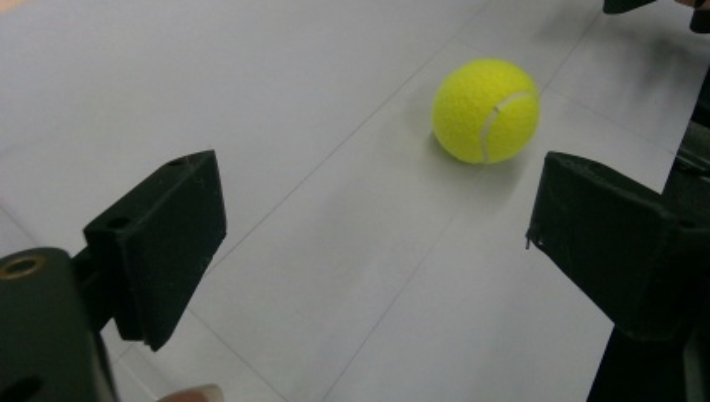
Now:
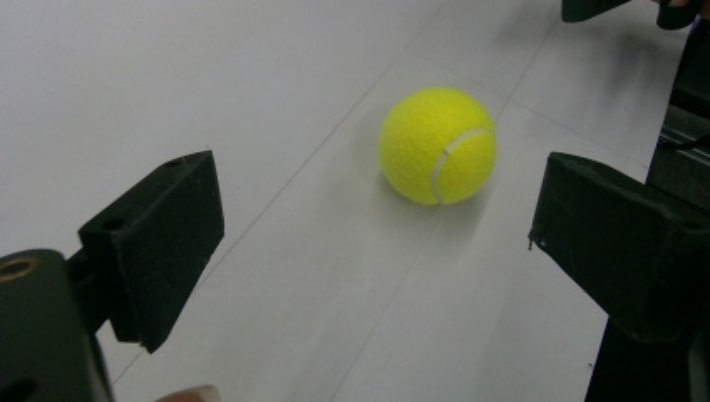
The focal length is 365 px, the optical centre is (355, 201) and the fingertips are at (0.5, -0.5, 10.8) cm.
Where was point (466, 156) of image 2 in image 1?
[514, 114]
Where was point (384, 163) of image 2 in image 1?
[437, 122]
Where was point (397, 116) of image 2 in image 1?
[453, 80]
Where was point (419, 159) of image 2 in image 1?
[472, 115]
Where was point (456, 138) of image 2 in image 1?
[506, 97]
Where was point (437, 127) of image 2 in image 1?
[490, 87]
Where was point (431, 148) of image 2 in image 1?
[483, 105]
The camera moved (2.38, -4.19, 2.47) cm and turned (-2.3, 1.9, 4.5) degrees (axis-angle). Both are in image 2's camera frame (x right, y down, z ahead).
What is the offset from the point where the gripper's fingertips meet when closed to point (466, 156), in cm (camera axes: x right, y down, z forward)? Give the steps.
Match in image 1: (514, 114)
Lens distortion: small
Without the rotation = (514, 114) rotated by (2.3, -1.9, -4.5) degrees = (494, 88)
Parallax in y = 88 − 156 = -68 px
Pixels from centre = 88 − 201 = -113 px
Depth = (focal length × move down − pixels from centre × move ahead) / parallax = (365 × (-4.19) − (-113) × 2.47) / (-68) = (-1529.35 − (-279.11)) / (-68) = -1250.24 / (-68) = 18.4 cm
Right of the camera = (x − centre x) × depth / focal length = (466 − 355) × 18.4 / 365 = 5.6 cm
Down from the camera = (y − centre y) × depth / focal length = (156 − 201) × 18.4 / 365 = -2.3 cm
From the fingertips = (right, down, depth) − fingertips = (5.6, -2.3, 18.4) − (0.5, -0.5, 10.8) = (5.1, -1.8, 7.6) cm
Between the fingers? no
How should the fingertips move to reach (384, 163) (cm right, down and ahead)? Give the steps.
Match in image 1: (437, 122)
Lens distortion: small
Without the rotation = (437, 122) rotated by (2.3, -1.9, -4.5) degrees = (418, 101)
Parallax in y = 101 − 163 = -62 px
Pixels from centre = 101 − 201 = -100 px
Depth = (focal length × move down − pixels from centre × move ahead) / parallax = (365 × (-4.19) − (-100) × 2.47) / (-62) = (-1529.35 − (-247)) / (-62) = -1282.35 / (-62) = 20.7 cm
Right of the camera = (x − centre x) × depth / focal length = (384 − 355) × 20.7 / 365 = 1.6 cm
Down from the camera = (y − centre y) × depth / focal length = (163 − 201) × 20.7 / 365 = -2.2 cm
From the fingertips = (right, down, depth) − fingertips = (1.6, -2.2, 20.7) − (0.5, -0.5, 10.8) = (1.1, -1.7, 9.9) cm
Between the fingers? no
